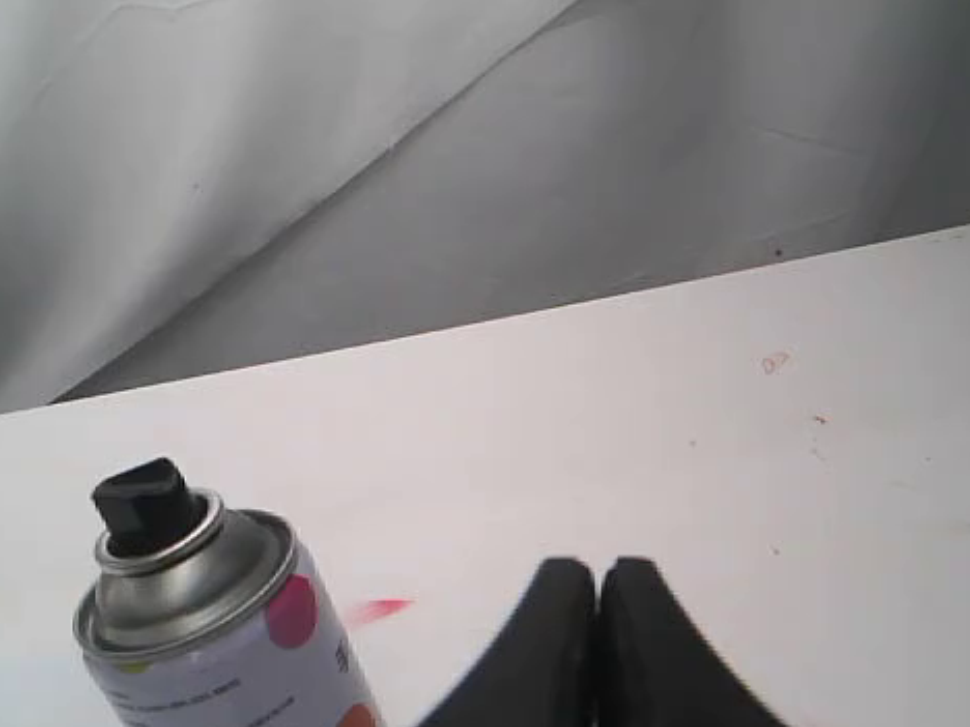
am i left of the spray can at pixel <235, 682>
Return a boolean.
false
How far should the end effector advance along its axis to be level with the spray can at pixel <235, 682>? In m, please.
about 0.114 meters
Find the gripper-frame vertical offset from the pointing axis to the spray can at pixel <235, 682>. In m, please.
0.080 meters down
